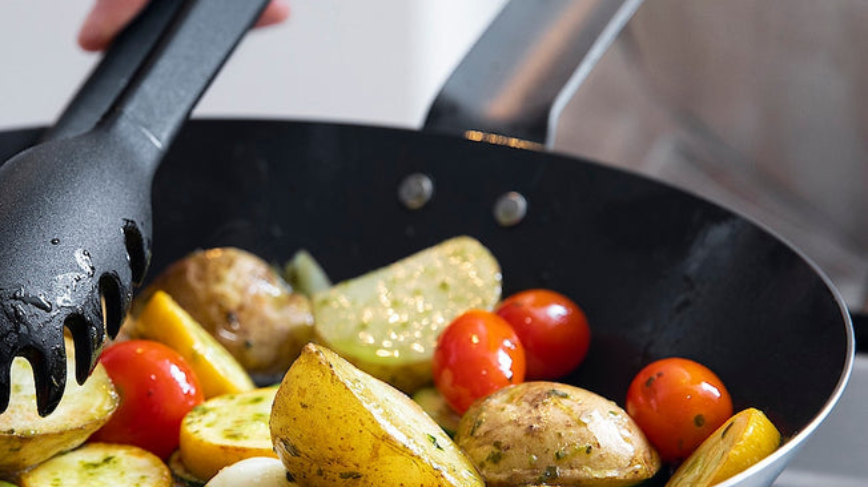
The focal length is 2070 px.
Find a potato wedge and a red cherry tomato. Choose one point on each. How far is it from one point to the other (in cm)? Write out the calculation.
Potato wedge: at (370, 446), depth ≈ 44.8 cm
Red cherry tomato: at (148, 395), depth ≈ 53.0 cm
Offset in the image plane ≈ 5.3 cm
Depth offset = 53.0 − 44.8 = 8.2 cm
Straight-line distance = √(offset in the image plane² + depth offset²) = √(5.3² + 8.2²) = 9.8 cm
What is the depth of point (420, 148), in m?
0.611
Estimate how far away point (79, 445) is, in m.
0.528
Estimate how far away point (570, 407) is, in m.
0.490
